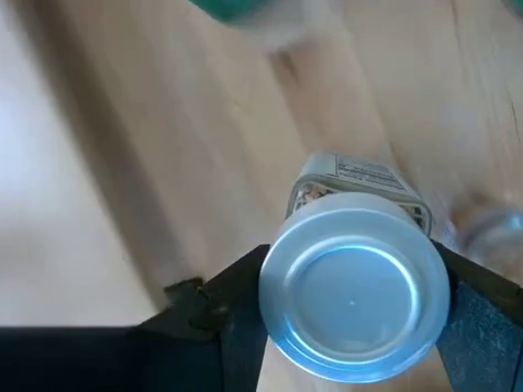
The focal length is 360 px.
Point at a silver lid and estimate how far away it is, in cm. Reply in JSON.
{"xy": [356, 291], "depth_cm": 8.0}
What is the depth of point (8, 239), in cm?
18.6
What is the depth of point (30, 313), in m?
0.19
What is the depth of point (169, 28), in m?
0.20
